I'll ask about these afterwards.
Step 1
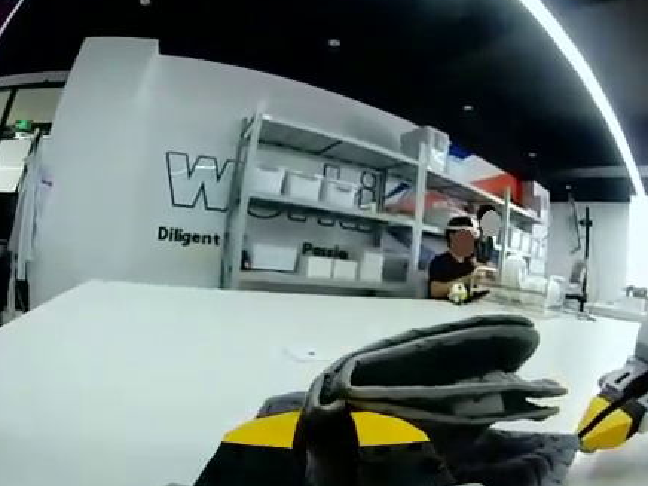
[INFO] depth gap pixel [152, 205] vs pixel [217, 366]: 198 cm.
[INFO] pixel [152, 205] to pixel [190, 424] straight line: 254 cm.
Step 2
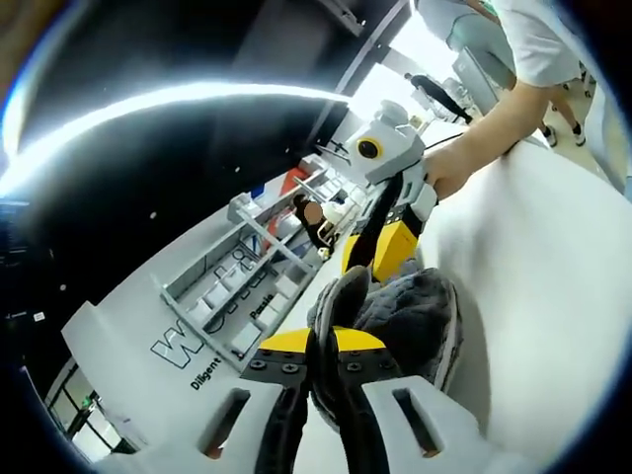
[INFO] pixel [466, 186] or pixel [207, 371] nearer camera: Pixel [466, 186].
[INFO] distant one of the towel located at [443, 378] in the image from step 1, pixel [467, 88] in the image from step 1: Pixel [467, 88] in the image from step 1.
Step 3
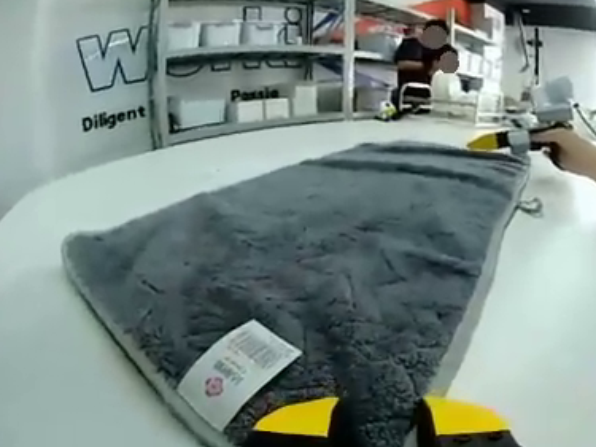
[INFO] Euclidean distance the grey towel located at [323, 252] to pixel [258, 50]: 246 cm.
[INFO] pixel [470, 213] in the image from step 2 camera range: 23 cm.
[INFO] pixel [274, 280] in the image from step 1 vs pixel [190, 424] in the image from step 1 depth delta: 206 cm.
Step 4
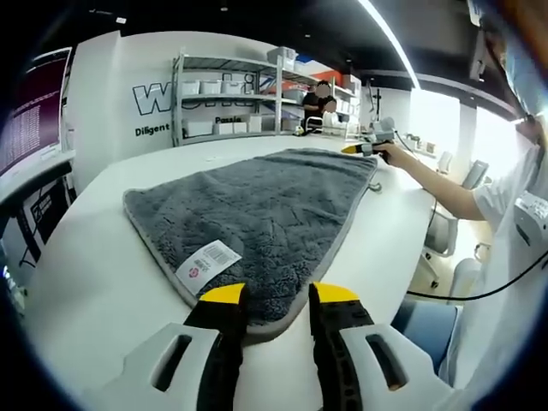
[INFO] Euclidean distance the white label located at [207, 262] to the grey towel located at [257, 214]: 10 cm.
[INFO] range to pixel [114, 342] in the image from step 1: 35 cm.
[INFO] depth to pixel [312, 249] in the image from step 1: 299 cm.
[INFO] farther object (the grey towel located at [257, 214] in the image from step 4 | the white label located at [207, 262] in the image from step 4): The grey towel.
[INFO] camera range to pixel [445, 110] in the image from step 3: 135 cm.
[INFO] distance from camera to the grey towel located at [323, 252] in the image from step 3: 24 cm.
